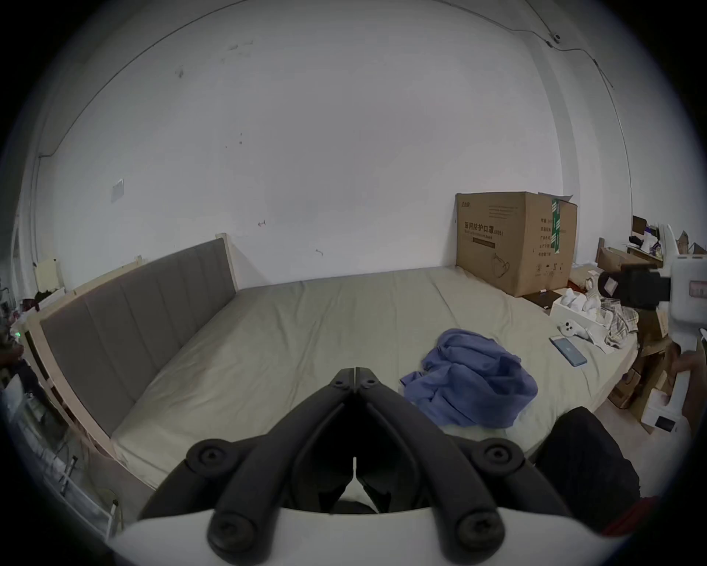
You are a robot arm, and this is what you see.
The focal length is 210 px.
Query: Along the viewing direction, how far away is the surface at x=288, y=143?
Result: 101.2 cm.
Query: Determine whether the surface at x=401, y=227 or the surface at x=192, y=320 is closer to the camera.
Result: The surface at x=192, y=320.
Query: Camera-to-surface at x=452, y=230 range?
Result: 128.8 cm.
Query: What's the distance between the surface at x=401, y=227 and the surface at x=192, y=320?
Result: 123.7 cm.
Query: Is the surface at x=437, y=155 less than 48 cm from the camera?
Result: Nope.
